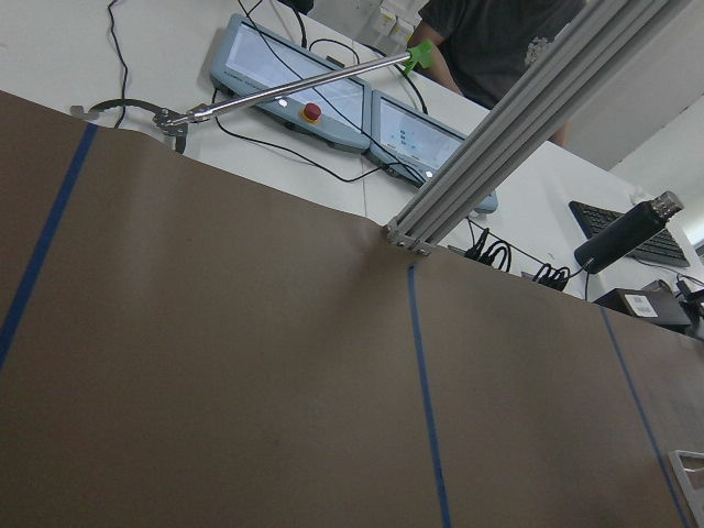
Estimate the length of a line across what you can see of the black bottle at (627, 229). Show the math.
True span ≈ 6.7 cm
Opposite edges: (619, 218), (639, 245)
Span in the image = √((639 - 619)² + (245 - 218)²) = 34 px
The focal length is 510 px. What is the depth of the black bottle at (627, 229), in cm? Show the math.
Distance from the camera = focal length × true span / span in the image = 510 × 6.7 / 34 = 100.5 cm
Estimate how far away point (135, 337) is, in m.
0.439
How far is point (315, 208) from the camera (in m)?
0.643
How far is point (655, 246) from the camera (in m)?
1.354
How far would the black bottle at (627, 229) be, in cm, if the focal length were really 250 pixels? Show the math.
Distance from the camera = focal length × true span / span in the image = 250 × 6.7 / 34 = 49.3 cm
